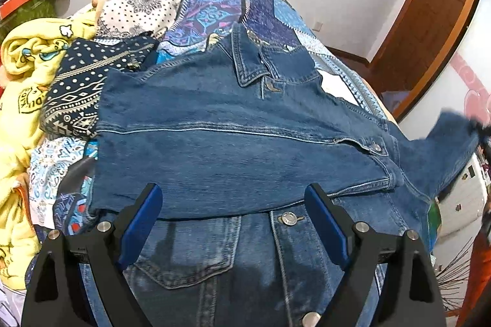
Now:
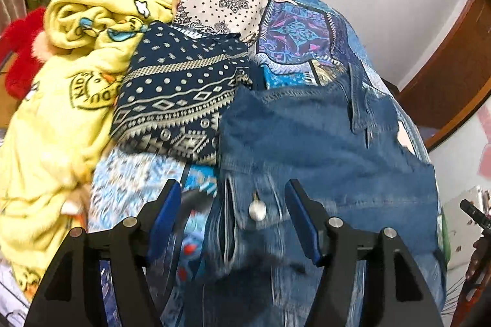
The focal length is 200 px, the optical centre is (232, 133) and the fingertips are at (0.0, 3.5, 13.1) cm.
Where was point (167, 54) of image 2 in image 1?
[78, 61]
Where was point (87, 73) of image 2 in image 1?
[28, 89]
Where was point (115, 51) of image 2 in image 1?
[45, 68]
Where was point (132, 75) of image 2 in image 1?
[53, 82]
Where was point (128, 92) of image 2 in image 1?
[48, 95]
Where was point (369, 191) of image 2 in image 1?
[243, 135]
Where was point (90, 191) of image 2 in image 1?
[29, 172]
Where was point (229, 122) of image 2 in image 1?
[103, 98]
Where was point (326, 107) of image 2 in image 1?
[205, 69]
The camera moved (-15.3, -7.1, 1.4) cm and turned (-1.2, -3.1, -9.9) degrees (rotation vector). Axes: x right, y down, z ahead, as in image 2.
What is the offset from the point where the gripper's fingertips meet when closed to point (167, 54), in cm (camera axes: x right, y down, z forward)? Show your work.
Same point in image 1: (78, 61)
Lens distortion: too large to triangulate
Depth by eye ≈ 27.6 cm
Right of the camera ≈ -10.0 cm
Down from the camera ≈ -12.0 cm
Offset = (right, down, depth) - fingertips = (-10.0, -12.0, 27.6) - (0.0, 3.5, 13.1) = (-10.0, -15.5, 14.5) cm
Between the fingers? no
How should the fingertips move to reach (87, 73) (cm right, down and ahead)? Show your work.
Same point in image 1: (28, 89)
Lens distortion: too large to triangulate
Depth by eye ≈ 22.9 cm
Right of the camera ≈ -21.7 cm
Down from the camera ≈ -8.8 cm
Offset = (right, down, depth) - fingertips = (-21.7, -8.8, 22.9) - (0.0, 3.5, 13.1) = (-21.7, -12.3, 9.8) cm
Between the fingers? no
